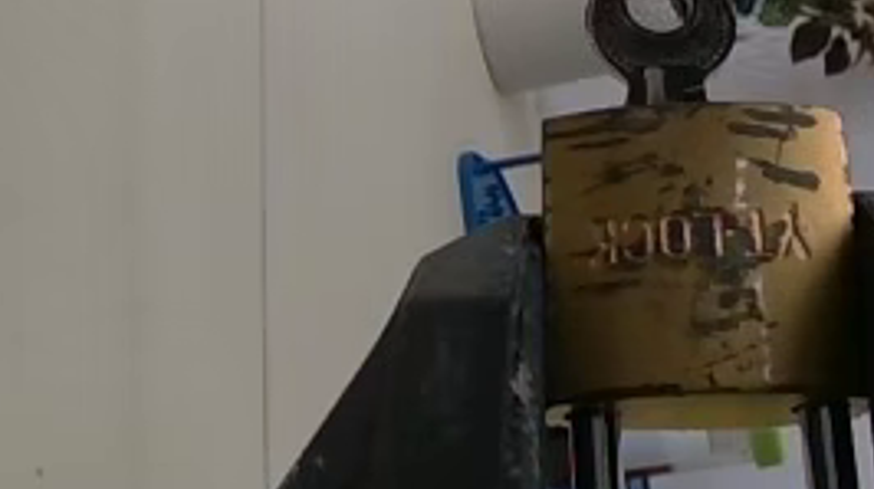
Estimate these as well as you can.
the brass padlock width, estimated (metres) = 0.023
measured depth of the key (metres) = 0.111
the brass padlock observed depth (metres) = 0.095
